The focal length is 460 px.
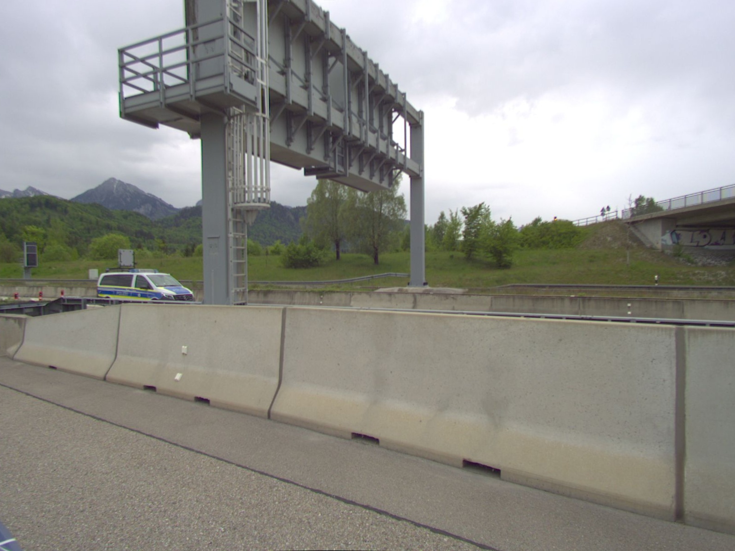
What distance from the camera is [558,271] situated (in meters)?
43.5

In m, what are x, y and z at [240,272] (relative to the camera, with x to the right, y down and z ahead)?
(-2.69, -0.06, 9.54)

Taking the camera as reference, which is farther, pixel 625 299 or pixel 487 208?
pixel 487 208

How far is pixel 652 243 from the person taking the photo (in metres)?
56.4

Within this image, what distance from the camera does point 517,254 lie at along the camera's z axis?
49.6m

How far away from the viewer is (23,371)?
7.41 meters

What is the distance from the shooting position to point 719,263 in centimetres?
4791

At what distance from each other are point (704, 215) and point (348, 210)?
36527 millimetres

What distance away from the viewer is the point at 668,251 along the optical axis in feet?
175

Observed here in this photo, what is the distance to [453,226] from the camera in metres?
63.4

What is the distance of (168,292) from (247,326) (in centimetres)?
1622

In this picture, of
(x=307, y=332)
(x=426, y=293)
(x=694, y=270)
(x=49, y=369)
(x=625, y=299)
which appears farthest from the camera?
(x=694, y=270)

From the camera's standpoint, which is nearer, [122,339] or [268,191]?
[122,339]

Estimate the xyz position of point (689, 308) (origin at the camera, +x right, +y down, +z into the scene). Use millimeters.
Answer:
(12189, 1217, 18445)

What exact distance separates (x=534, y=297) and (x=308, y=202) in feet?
139

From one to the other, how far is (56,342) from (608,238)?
6172 centimetres

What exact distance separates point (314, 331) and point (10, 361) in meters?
7.39

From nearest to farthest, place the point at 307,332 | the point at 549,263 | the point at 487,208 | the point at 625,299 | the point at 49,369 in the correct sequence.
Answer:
the point at 307,332, the point at 49,369, the point at 625,299, the point at 549,263, the point at 487,208

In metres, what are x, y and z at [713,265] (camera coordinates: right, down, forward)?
(32.98, -0.97, 46.64)

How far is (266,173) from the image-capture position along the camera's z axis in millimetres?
9435

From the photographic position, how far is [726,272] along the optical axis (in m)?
41.4

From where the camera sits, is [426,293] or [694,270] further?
[694,270]

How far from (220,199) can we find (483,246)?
46.4 meters
